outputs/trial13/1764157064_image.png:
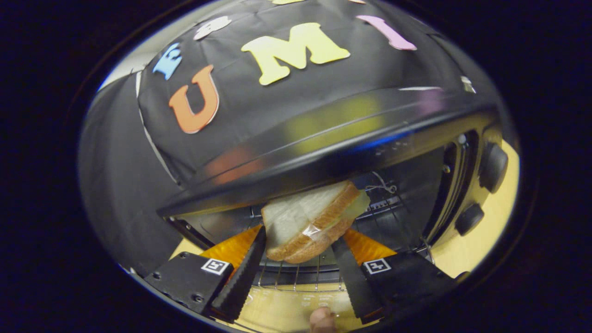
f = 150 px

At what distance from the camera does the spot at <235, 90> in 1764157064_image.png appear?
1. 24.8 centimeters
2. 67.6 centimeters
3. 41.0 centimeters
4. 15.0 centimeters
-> 3.
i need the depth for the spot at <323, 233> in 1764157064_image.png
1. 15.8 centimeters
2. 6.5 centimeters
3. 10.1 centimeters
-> 3.
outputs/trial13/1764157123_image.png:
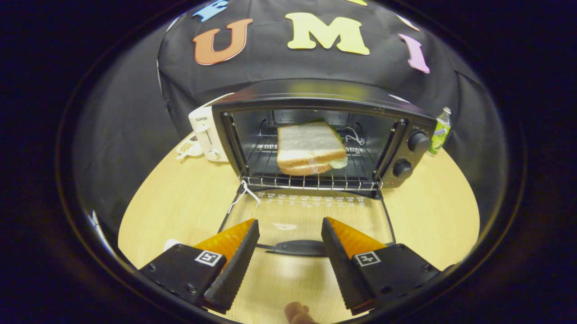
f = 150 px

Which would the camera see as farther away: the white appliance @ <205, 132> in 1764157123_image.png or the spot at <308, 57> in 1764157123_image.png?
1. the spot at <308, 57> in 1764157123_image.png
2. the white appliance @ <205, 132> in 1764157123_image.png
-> 1.
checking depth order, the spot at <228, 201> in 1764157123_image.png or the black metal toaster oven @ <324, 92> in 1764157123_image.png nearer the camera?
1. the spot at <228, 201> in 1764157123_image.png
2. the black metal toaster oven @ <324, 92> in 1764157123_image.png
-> 2.
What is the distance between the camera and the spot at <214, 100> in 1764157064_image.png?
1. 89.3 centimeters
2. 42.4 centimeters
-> 2.
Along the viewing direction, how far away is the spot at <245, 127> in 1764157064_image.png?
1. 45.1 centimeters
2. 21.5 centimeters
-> 1.
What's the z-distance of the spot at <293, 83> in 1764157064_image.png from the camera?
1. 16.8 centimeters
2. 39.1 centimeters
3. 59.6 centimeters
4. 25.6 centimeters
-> 2.
